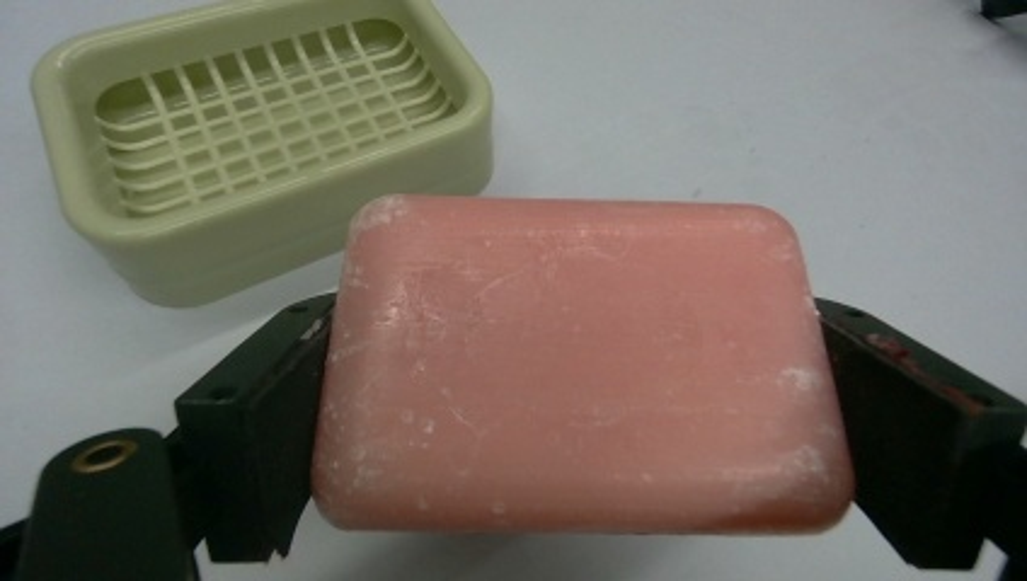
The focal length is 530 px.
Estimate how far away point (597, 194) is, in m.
0.19
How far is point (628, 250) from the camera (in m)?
0.08
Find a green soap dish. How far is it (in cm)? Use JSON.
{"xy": [241, 114], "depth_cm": 17.2}
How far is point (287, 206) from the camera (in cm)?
14.5
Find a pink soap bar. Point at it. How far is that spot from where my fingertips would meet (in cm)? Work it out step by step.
Where the fingertips would meet: at (558, 325), depth ≈ 11.4 cm
Pink soap bar: at (580, 386), depth ≈ 7.1 cm
Ahead = object depth - fingertip depth = 7.1 - 11.4 = -4.3 cm
Right of the fingertips ≈ -0.1 cm
Down from the fingertips ≈ 0.5 cm
Distance = √(ahead² + right² + down²) = √((-4.3)² + (-0.1)² + 0.5²) = 4.3 cm
